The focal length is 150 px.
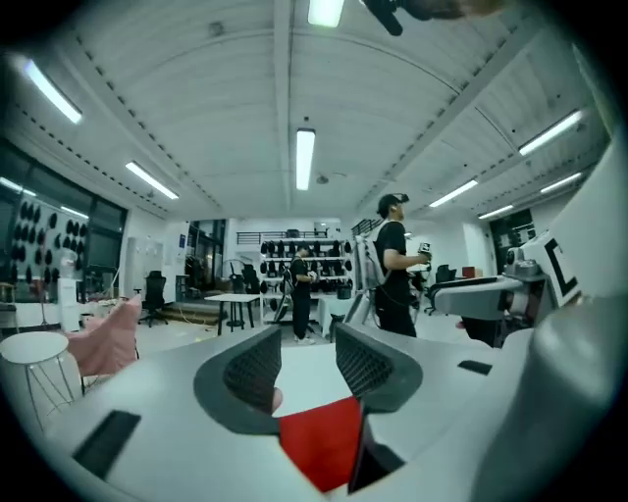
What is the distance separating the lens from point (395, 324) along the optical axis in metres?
0.901

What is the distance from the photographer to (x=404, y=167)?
2008mm

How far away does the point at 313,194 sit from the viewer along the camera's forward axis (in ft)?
10.933

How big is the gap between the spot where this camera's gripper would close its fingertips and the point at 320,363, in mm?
485

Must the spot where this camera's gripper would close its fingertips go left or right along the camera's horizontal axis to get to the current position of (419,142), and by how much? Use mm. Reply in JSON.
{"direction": "right", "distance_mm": 1557}

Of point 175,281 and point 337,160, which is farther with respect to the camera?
point 175,281

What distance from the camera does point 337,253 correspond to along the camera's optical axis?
10.951 feet

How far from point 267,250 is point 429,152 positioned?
3.515 meters

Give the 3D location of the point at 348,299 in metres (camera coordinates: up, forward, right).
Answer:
(-0.802, 2.346, 0.627)

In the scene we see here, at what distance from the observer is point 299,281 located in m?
2.181

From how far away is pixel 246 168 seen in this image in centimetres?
226.3

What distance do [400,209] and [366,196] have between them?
2.569 meters

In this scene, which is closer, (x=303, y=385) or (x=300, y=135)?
(x=303, y=385)

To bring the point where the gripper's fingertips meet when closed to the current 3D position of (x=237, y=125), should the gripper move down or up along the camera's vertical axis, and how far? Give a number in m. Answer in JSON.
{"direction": "up", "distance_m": 1.634}

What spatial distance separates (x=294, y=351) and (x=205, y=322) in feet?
11.080

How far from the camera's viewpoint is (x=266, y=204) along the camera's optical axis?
3687mm

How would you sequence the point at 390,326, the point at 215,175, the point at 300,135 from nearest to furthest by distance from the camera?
the point at 390,326 → the point at 300,135 → the point at 215,175

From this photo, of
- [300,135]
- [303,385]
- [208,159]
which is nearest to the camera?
[303,385]

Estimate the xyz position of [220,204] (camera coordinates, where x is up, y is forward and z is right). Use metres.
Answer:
(1.241, 3.474, -2.392)

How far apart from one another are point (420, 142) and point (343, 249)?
248.4 cm

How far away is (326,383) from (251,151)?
2619mm

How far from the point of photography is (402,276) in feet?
3.129

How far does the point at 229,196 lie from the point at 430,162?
4.213m

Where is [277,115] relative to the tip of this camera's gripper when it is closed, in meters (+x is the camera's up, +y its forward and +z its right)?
(1.656, 1.244, -0.403)

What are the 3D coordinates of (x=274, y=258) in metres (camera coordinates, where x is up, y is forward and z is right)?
(-0.152, 3.096, -0.778)

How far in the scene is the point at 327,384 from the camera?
335mm

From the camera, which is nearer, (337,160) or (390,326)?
(390,326)
